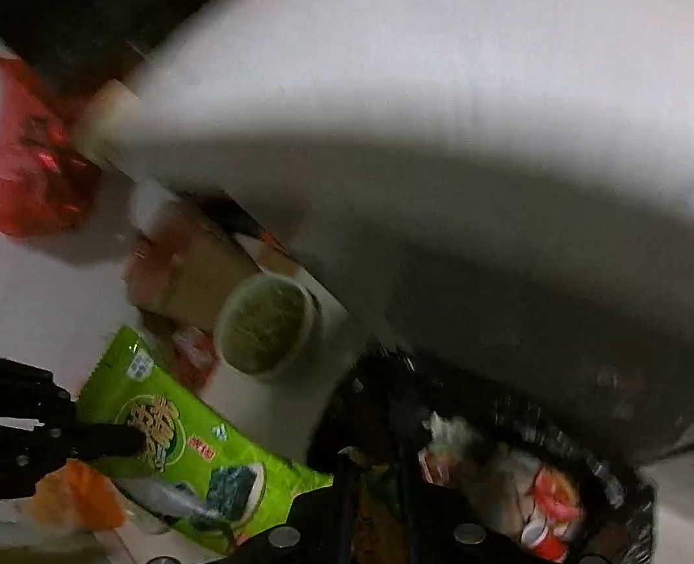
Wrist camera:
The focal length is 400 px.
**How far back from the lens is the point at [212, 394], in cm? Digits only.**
109.6

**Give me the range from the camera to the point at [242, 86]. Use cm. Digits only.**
11.4

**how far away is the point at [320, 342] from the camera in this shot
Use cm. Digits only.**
101.1

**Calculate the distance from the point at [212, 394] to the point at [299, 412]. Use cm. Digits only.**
32.1

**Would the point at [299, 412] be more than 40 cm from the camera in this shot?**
yes

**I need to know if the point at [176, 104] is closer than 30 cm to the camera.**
yes

